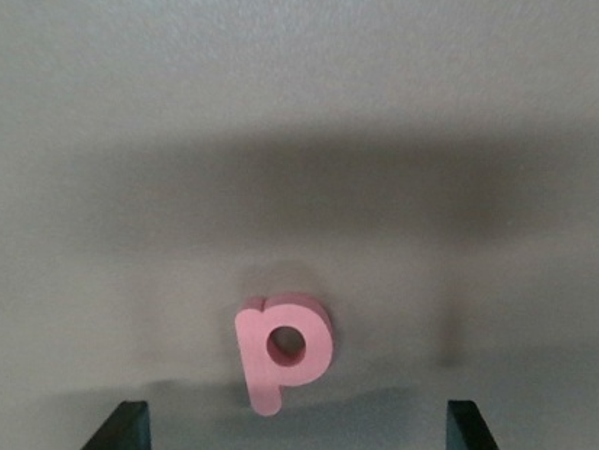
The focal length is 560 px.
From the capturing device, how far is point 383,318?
152 millimetres

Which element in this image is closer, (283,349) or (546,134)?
(546,134)

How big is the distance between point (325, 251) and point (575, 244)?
0.066 meters

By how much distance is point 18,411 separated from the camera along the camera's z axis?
0.166 metres

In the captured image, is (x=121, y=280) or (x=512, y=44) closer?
(x=512, y=44)

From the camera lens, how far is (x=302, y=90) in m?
0.137

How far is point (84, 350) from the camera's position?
16.0 centimetres

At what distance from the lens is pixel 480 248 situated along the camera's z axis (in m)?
0.145

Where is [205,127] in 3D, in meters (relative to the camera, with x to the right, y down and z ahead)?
(-0.023, -0.024, 0.141)

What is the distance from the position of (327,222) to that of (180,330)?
0.050 meters

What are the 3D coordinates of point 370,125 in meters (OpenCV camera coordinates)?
(0.018, -0.025, 0.138)

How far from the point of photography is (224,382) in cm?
16.0

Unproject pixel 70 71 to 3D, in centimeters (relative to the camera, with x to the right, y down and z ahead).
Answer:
(-5.6, -3.7, 13.9)

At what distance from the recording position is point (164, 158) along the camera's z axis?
0.143m

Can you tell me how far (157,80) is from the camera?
13.8 cm

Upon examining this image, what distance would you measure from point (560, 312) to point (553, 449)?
43 millimetres

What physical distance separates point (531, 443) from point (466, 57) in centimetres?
11.1

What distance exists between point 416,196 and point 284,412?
0.072m

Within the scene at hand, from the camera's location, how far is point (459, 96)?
135mm

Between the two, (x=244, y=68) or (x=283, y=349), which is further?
(x=283, y=349)

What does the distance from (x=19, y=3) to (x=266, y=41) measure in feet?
0.194
